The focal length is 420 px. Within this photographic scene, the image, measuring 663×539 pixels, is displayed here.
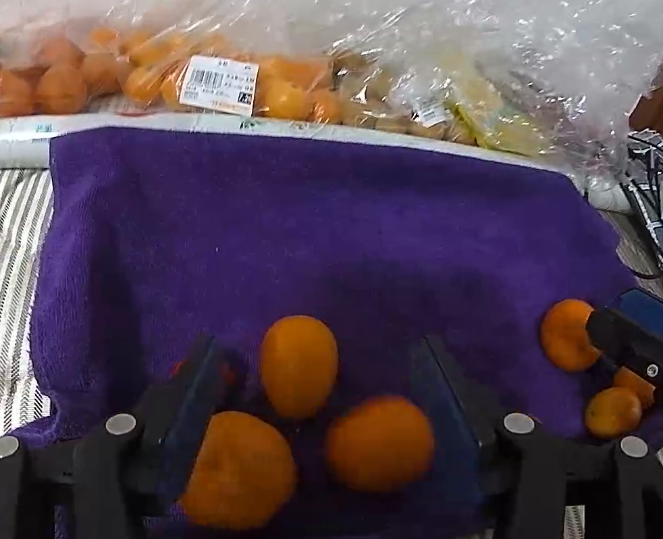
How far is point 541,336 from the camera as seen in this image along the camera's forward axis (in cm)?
22.2

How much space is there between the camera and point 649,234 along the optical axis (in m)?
0.32

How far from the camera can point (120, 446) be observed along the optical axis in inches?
2.67

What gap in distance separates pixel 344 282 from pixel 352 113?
0.442 ft

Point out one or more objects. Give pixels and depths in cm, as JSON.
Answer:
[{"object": "tangerine", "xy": [565, 334], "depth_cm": 20.5}, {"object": "purple towel", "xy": [326, 228], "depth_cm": 23.4}]

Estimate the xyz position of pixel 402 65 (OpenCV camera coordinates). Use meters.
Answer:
(0.055, -0.152, 0.281)

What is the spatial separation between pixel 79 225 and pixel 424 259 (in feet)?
0.61

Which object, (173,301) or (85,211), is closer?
(85,211)

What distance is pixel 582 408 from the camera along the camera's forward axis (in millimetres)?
201

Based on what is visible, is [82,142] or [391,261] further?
[391,261]

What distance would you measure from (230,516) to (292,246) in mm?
143

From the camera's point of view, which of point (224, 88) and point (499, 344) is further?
point (224, 88)

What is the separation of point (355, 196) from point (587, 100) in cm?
23.4

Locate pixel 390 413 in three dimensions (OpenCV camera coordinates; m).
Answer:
(0.022, 0.053, 0.145)

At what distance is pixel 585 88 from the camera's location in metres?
0.29

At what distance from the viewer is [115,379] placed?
0.14 m

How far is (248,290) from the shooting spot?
0.660 feet

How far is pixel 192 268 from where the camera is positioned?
197mm
